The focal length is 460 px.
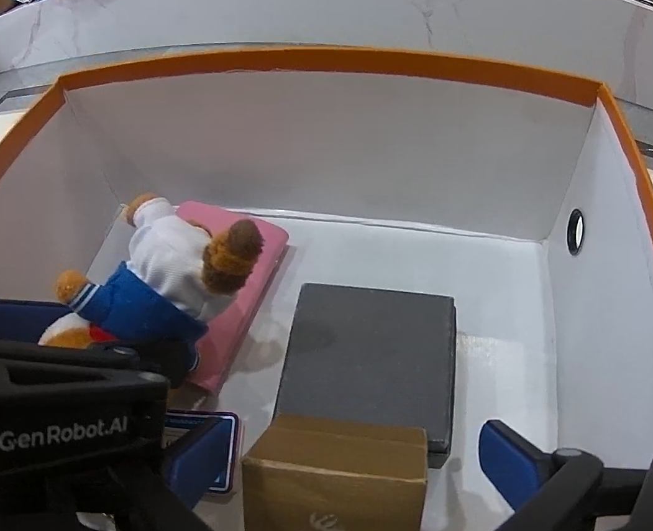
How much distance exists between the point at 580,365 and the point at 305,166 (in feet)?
0.598

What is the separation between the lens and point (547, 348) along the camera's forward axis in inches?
8.80

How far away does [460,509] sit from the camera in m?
0.181

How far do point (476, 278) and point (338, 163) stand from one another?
102 mm

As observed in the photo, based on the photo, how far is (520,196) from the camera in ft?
0.804

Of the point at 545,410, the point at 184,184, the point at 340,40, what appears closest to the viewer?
the point at 545,410

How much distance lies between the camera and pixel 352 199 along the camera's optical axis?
0.275m

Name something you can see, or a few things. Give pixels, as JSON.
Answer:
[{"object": "small brown box", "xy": [336, 493]}, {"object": "gray block", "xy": [370, 350]}]

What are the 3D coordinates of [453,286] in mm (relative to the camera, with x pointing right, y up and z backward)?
(70, -11, -251)

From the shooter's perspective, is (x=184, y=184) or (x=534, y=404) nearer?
(x=534, y=404)

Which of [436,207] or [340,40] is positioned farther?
[340,40]

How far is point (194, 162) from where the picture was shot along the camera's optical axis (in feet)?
0.894

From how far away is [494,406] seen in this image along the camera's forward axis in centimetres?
20.9

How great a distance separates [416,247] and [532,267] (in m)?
0.070

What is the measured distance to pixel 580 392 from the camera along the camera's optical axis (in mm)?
183

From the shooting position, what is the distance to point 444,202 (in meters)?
0.262

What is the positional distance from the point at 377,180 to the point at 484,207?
0.211 feet

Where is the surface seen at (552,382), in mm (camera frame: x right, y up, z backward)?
(117, -59, -213)
